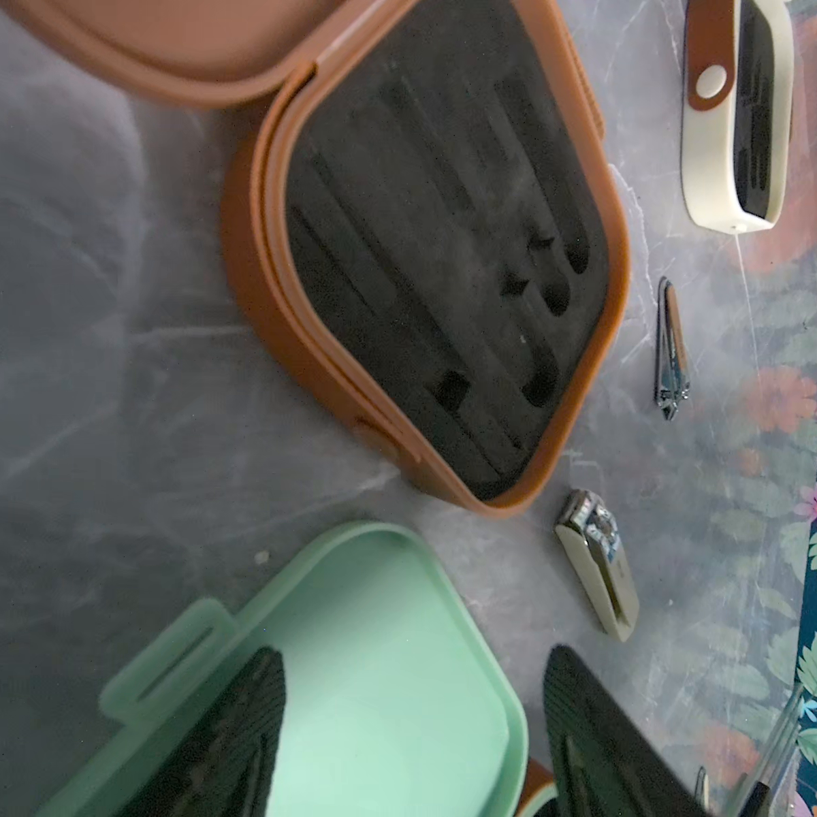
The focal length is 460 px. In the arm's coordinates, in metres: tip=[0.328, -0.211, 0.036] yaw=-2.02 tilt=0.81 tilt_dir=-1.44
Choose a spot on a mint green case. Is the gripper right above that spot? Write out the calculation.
Mint green case: pixel (405, 736)
Spot straight below the gripper: (365, 628)
Error right in the picture ≈ 0.013 m
Error up in the picture ≈ -0.032 m
Picture right, in the arm's axes = (cos(yaw), sin(yaw)) = (cos(-2.02), sin(-2.02)) = (-0.434, -0.901)
Picture up, in the arm's axes = (-sin(yaw), cos(yaw)) = (0.901, -0.434)
Move = error right × picture right + error up × picture up = 0.013 × (-0.434, -0.901) + (-0.032) × (0.901, -0.434) = (-0.034, 0.002) m
Goal = tip + move = (0.328, -0.211) + (-0.034, 0.002) = (0.294, -0.209) m
Length of the move = √((-0.034)² + 0.002²) = 0.034 m
Lined up (within 0.02 m)? 0.034 ≥ 0.02, so no
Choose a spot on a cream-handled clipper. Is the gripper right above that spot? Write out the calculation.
Cream-handled clipper: pixel (587, 532)
Spot straight below the gripper: (365, 628)
Error right in the picture ≈ 0.093 m
Error up in the picture ≈ 0.005 m
Picture right, in the arm's axes = (cos(yaw), sin(yaw)) = (cos(-2.02), sin(-2.02)) = (-0.434, -0.901)
Picture up, in the arm's axes = (-sin(yaw), cos(yaw)) = (0.901, -0.434)
Move = error right × picture right + error up × picture up = 0.093 × (-0.434, -0.901) + 0.005 × (0.901, -0.434) = (-0.036, -0.086) m
Goal = tip + move = (0.328, -0.211) + (-0.036, -0.086) = (0.292, -0.297) m
Length of the move = √((-0.036)² + (-0.086)²) = 0.093 m
Lined up (within 0.02 m)? 0.093 ≥ 0.02, so no
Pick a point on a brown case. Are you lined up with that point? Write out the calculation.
Brown case: pixel (192, 52)
Spot straight below the gripper: (365, 628)
Error right in the picture ≈ -0.041 m
Error up in the picture ≈ 0.100 m
Picture right, in the arm's axes = (cos(yaw), sin(yaw)) = (cos(-2.02), sin(-2.02)) = (-0.434, -0.901)
Picture up, in the arm's axes = (-sin(yaw), cos(yaw)) = (0.901, -0.434)
Move = error right × picture right + error up × picture up = -0.041 × (-0.434, -0.901) + 0.100 × (0.901, -0.434) = (0.108, -0.006) m
Goal = tip + move = (0.328, -0.211) + (0.108, -0.006) = (0.436, -0.217) m
Length of the move = √(0.108² + (-0.006)²) = 0.108 m
Lined up (within 0.02 m)? 0.108 ≥ 0.02, so no
